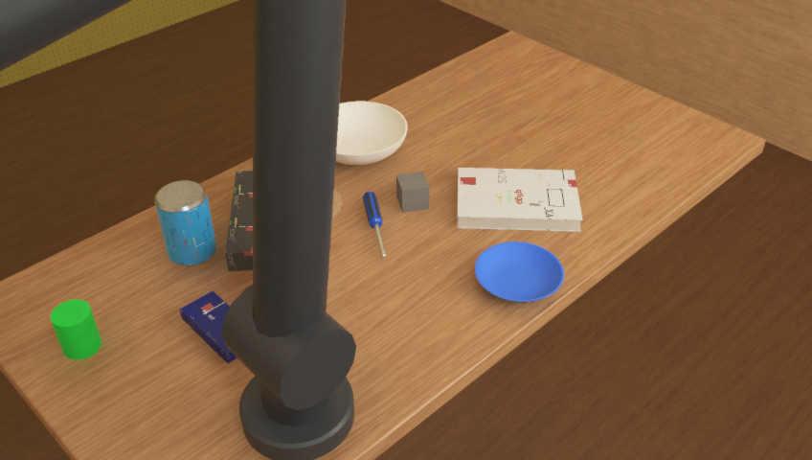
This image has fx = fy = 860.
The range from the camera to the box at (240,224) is 1.31 meters.
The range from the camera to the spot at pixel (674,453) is 2.15 meters.
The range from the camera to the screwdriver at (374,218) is 1.34 meters.
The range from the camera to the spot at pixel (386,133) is 1.54 meters.
